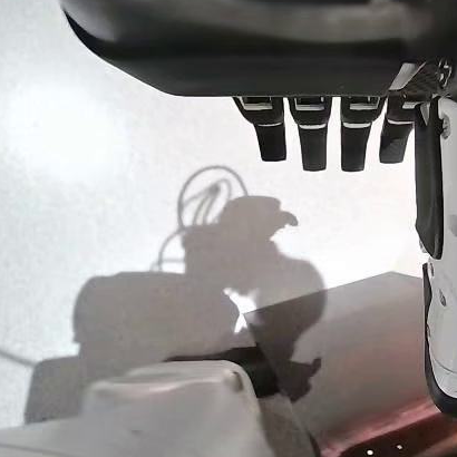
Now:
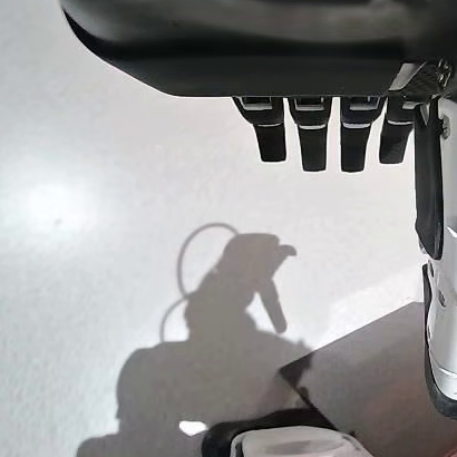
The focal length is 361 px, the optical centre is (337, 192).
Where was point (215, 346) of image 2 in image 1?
[184, 279]
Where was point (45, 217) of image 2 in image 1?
[29, 122]
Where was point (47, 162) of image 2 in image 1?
[39, 66]
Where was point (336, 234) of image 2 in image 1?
[326, 191]
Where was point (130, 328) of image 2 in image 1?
[101, 246]
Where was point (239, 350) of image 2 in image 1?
[207, 288]
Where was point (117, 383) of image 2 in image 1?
[80, 298]
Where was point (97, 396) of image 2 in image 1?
[58, 306]
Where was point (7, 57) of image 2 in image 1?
out of view
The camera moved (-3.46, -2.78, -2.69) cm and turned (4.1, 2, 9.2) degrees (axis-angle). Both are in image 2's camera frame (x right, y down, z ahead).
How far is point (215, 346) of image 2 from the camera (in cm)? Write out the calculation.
Match in image 1: (184, 279)
Lens distortion: small
Without the rotation = (184, 279) rotated by (-4.1, -2, -9.2) degrees = (184, 334)
Shift in x = 184 - 215 = -31 px
Pixels from centre = 184 - 337 = -153 px
Depth = (focal length × move right - pixels from centre × move ahead) / shift = (361 × (-3.46) - (-153) × (-2.69)) / (-31) = (-1249.06 - 411.57) / (-31) = -1660.63 / (-31) = 53.6 cm
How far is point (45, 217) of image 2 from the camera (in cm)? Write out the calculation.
Match in image 1: (29, 122)
Lens distortion: small
Without the rotation = (29, 122) rotated by (-4.1, -2, -9.2) degrees = (3, 199)
Shift in x = 3 - 45 = -42 px
Pixels from centre = 3 - 337 = -334 px
Depth = (focal length × move right - pixels from centre × move ahead) / shift = (361 × (-3.46) - (-334) × (-2.69)) / (-42) = (-1249.06 - 898.46) / (-42) = -2147.52 / (-42) = 51.1 cm
